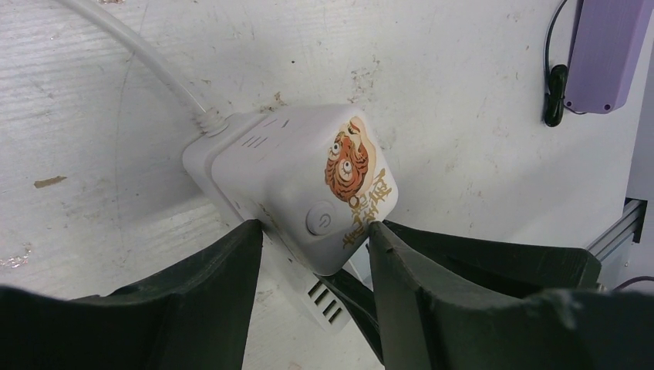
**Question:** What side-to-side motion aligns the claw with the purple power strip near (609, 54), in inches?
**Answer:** Right 11.6 in.

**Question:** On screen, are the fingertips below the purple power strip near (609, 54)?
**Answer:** Yes.

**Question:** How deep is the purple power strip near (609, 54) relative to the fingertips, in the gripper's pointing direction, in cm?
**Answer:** Approximately 24.4 cm.

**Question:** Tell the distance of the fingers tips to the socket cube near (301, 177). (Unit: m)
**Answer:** Approximately 0.033 m.

